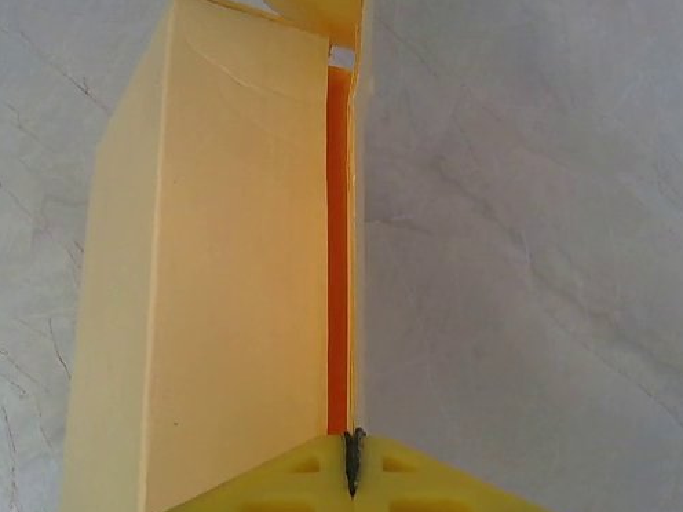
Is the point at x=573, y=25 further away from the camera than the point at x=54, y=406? Yep
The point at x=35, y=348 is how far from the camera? Around 19.9 centimetres
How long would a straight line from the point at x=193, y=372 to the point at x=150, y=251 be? Around 2.7 centimetres
